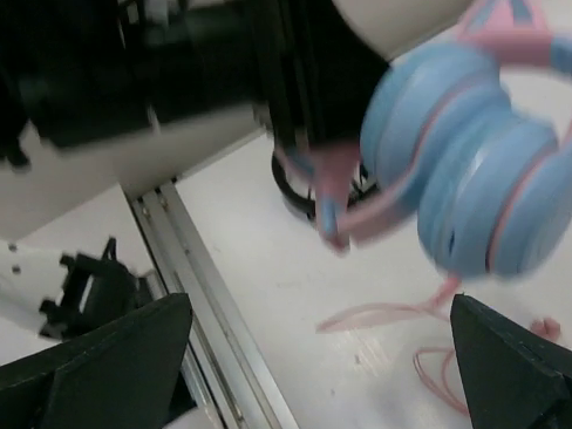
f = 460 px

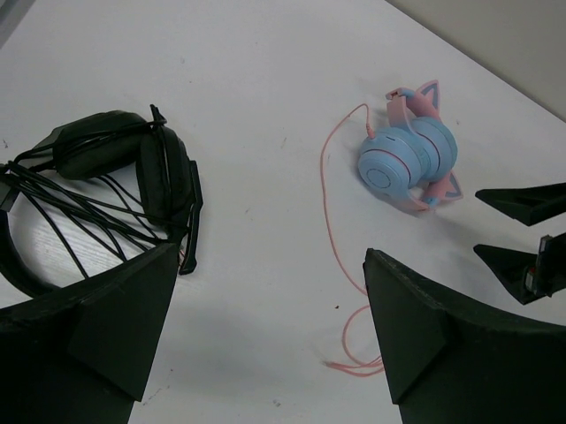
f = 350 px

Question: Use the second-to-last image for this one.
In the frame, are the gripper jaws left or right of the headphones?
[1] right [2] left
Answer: 2

